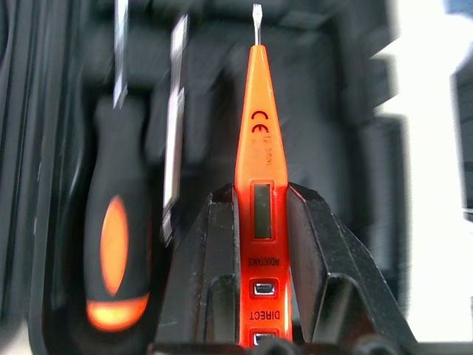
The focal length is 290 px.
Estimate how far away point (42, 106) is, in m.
0.102
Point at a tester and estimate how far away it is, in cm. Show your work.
Pixel: (260, 186)
Edges: (235, 176), (286, 174)
Span in the image = √((286 − 235)² + (176 − 174)²) = 51 px
Real span ≈ 1.6 cm
Distance from the camera = focal length × real span ÷ span in the image = 290 × 1.6 ÷ 51 = 9.1 cm
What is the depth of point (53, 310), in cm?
9.8
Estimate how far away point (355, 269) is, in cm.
6.1
